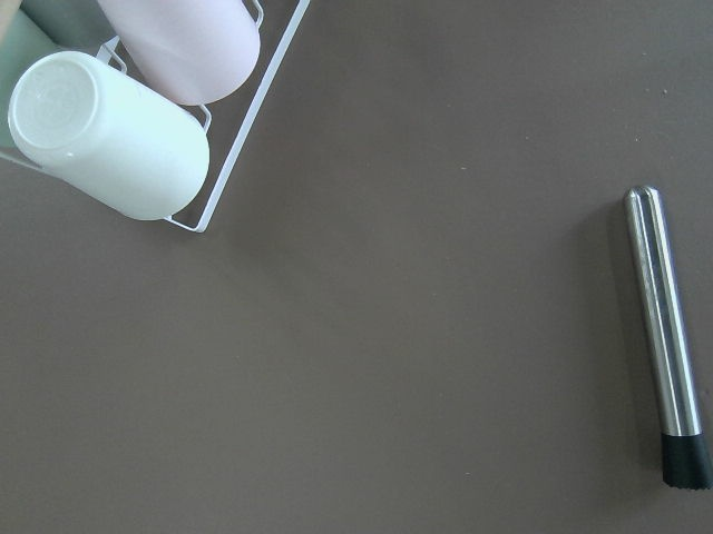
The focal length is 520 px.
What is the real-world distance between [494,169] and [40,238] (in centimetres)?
35.4

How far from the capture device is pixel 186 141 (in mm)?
290

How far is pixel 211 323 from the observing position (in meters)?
0.394

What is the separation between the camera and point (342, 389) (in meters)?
0.385

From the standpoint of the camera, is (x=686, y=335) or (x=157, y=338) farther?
(x=157, y=338)

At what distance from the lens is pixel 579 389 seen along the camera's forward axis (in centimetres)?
37.2

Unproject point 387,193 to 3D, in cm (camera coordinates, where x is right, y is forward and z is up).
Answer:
(2.3, 38.8, 5.8)

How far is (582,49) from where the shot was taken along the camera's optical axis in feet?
1.253

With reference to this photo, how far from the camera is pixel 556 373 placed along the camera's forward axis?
374 millimetres

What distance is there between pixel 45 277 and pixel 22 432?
12.2cm

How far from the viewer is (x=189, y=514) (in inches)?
15.31

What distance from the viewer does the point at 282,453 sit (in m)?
0.386

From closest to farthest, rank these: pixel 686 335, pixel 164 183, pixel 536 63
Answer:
1. pixel 164 183
2. pixel 686 335
3. pixel 536 63

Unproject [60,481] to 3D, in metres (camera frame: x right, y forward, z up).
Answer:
(-0.228, 0.397, -0.163)

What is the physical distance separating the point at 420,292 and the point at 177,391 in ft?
0.651

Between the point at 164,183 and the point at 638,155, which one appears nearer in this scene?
the point at 164,183

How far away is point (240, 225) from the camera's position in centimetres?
39.6

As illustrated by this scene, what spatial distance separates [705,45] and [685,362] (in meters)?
0.231

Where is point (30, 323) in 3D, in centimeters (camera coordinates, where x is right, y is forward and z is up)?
(-25.5, 40.5, -4.2)

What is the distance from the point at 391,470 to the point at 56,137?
0.300 m

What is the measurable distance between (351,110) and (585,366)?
255mm

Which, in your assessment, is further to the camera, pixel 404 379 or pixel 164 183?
pixel 404 379

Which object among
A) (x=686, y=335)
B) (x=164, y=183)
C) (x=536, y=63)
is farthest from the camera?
(x=536, y=63)
